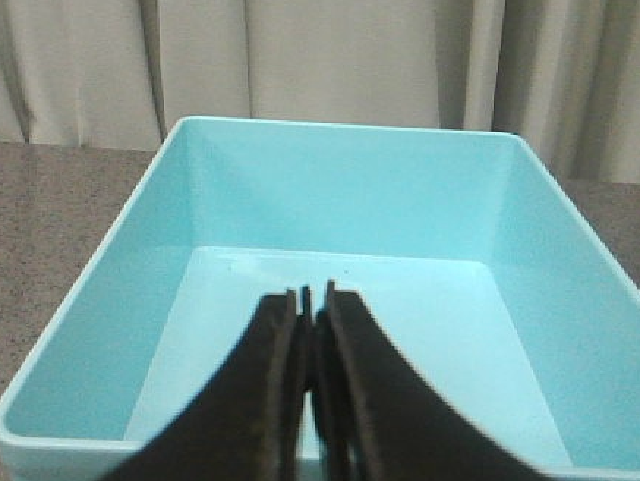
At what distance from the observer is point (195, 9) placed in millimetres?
603

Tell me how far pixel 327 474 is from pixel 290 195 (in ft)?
1.35

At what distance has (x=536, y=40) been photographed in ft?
2.04

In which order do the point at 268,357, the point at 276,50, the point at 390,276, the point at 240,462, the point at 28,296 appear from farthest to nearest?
the point at 276,50 > the point at 390,276 > the point at 28,296 > the point at 268,357 > the point at 240,462

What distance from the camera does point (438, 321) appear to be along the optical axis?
46.7 centimetres

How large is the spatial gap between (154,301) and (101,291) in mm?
98

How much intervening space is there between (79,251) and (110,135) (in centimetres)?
18.9

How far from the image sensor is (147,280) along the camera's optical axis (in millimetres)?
397

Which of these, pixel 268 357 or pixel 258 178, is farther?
pixel 258 178

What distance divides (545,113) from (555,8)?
93 mm

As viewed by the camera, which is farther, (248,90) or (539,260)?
(248,90)

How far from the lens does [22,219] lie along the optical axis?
1.862 ft

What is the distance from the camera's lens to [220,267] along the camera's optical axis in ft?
1.67

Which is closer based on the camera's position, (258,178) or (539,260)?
(539,260)

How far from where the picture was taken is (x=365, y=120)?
2.109 ft

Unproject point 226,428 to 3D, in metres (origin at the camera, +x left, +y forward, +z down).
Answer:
(0.010, 0.075, 0.019)

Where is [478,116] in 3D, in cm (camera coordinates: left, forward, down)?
(-14.1, 64.1, -11.1)

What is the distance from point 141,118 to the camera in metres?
0.67

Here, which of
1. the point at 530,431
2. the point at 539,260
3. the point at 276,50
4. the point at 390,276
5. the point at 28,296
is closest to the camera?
the point at 530,431

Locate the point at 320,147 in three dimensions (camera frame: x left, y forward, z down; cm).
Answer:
(0.0, 49.5, -6.4)

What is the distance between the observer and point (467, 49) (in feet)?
2.05

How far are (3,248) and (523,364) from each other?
366 mm
